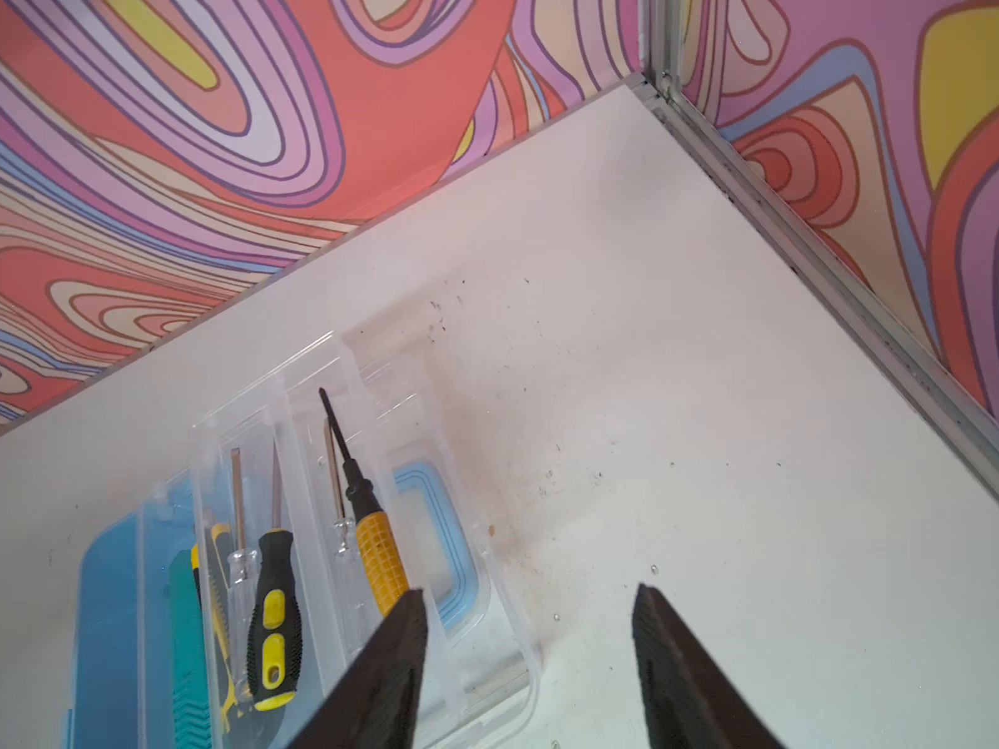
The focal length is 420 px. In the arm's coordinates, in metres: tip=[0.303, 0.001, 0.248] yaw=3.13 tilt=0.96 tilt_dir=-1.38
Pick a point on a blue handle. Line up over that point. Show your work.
Blue handle: at (459, 551)
Going straight down, the gripper lands at: (613, 601)
Gap right in the image ~ -0.120 m
Gap up in the image ~ 0.036 m
Image right, in the arm's axes = (cos(yaw), sin(yaw)) = (cos(3.13), sin(3.13)) = (-1.000, 0.012)
Image up, in the arm's axes = (-sin(yaw), cos(yaw)) = (-0.012, -1.000)
Move = gap right * image right + gap up * image up = -0.120 * (-1.000, 0.012) + 0.036 * (-0.012, -1.000) = (0.120, -0.037) m
New position = tip + move = (0.303, 0.001) + (0.120, -0.037) = (0.423, -0.036) m
Distance to move = sqrt(0.120**2 + (-0.037)**2) = 0.126 m
Lined up before the move (within 0.02 m)? 0.126 >= 0.02, so no
